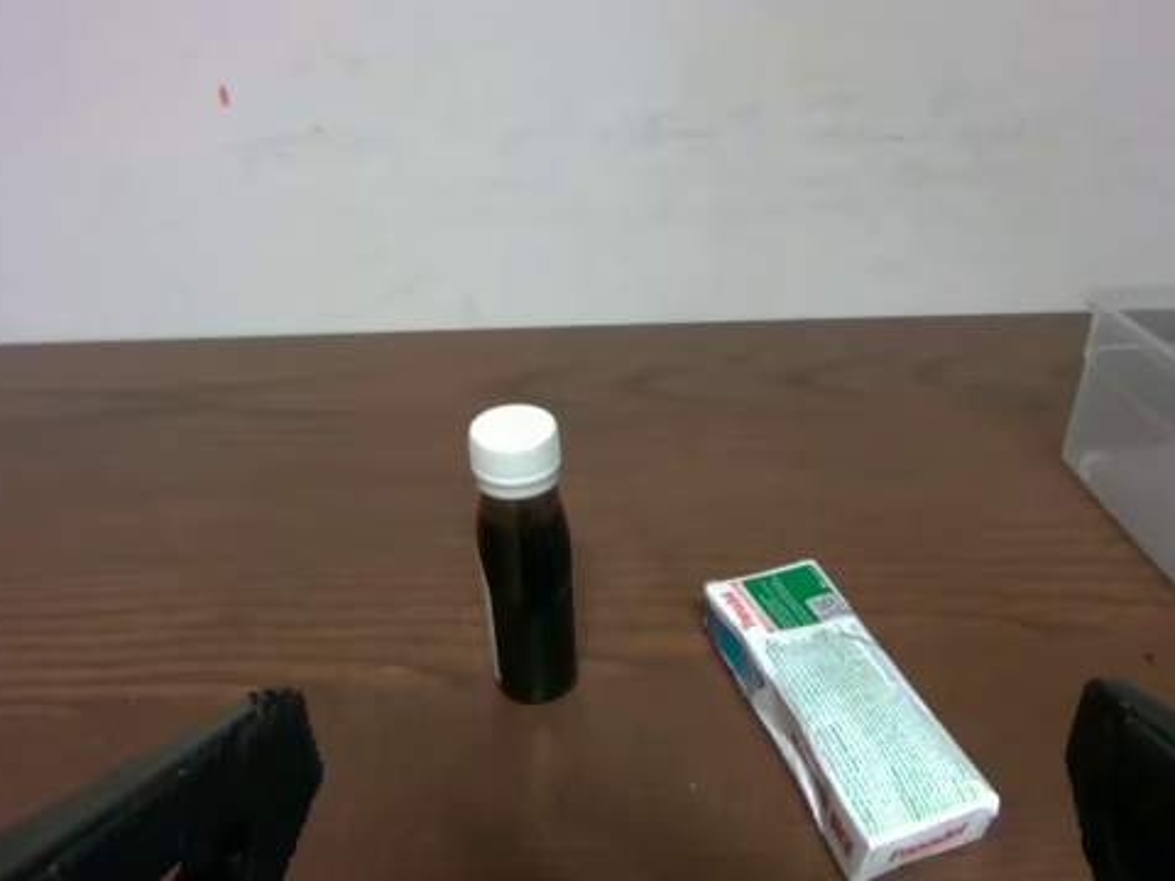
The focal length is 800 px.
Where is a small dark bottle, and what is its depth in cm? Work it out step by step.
Pixel: (512, 436)
Edges: (481, 557), (569, 549)
Apparent size = √((569 − 481)² + (557 − 549)²) = 88 px
Actual size ≈ 3.0 cm
Distance = focal length × actual size / apparent size = 800 × 3.0 / 88 = 27.3 cm
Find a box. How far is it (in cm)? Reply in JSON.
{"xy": [904, 803], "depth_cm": 24.0}
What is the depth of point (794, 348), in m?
0.58
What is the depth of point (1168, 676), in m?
0.32
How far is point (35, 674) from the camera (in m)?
0.32
